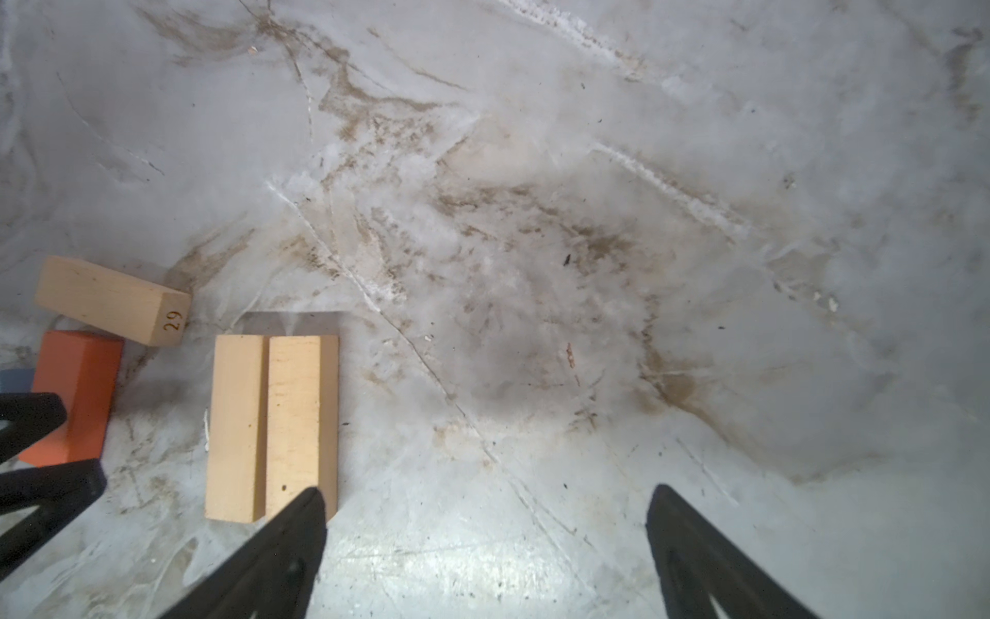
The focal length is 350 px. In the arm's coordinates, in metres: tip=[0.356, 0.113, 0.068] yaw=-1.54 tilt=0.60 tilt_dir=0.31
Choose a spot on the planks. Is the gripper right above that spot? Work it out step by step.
Planks: pixel (274, 424)
Spot straight below the gripper: (507, 449)
Offset right in the image ≈ -0.098 m
Offset up in the image ≈ 0.010 m
Image right, in the arm's axes = (cos(yaw), sin(yaw)) = (cos(-1.54), sin(-1.54)) = (0.031, -1.000)
Image up, in the arm's axes = (-sin(yaw), cos(yaw)) = (1.000, 0.031)
Move = offset right * image right + offset up * image up = -0.098 * (0.031, -1.000) + 0.010 * (1.000, 0.031) = (0.007, 0.098) m
Target = tip + move = (0.356, 0.113) + (0.007, 0.098) = (0.363, 0.211) m
Length of the move = sqrt(0.007^2 + 0.098^2) = 0.098 m
Lined up (within 0.02 m)? 0.098 >= 0.02, so no
